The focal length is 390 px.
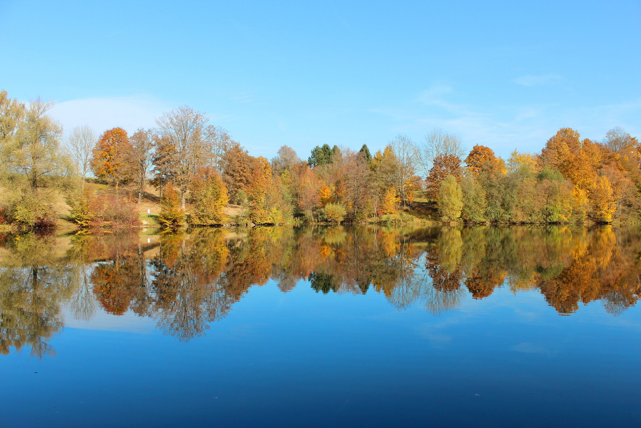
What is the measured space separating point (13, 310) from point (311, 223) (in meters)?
42.0

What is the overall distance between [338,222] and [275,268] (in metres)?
34.6

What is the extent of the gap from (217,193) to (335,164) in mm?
29951

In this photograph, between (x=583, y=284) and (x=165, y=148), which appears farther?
(x=165, y=148)

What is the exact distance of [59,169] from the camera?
32.3 metres

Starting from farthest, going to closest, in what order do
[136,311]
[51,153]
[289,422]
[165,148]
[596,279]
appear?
[165,148] → [51,153] → [596,279] → [136,311] → [289,422]

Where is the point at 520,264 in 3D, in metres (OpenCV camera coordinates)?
(8.29, 2.08, 16.03)

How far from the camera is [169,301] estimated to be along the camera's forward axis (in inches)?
376

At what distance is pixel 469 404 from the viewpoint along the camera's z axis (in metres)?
4.88

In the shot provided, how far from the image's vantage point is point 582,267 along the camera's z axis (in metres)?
15.1

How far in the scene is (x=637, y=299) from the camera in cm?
1036

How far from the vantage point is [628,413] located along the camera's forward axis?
4.73m

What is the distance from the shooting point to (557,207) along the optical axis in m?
48.3

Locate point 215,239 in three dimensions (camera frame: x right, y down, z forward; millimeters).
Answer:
(-7397, 1769, 27219)

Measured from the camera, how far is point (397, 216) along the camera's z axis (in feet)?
165

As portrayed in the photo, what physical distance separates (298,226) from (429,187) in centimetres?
2007

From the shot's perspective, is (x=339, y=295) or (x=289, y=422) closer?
(x=289, y=422)

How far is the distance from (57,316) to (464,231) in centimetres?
3497

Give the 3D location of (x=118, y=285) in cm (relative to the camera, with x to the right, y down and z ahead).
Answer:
(-593, 211, 1134)

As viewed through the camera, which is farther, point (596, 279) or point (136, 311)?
point (596, 279)

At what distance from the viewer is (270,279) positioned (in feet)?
42.6

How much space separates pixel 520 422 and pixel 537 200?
165ft

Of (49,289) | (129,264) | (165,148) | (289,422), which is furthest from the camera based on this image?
(165,148)
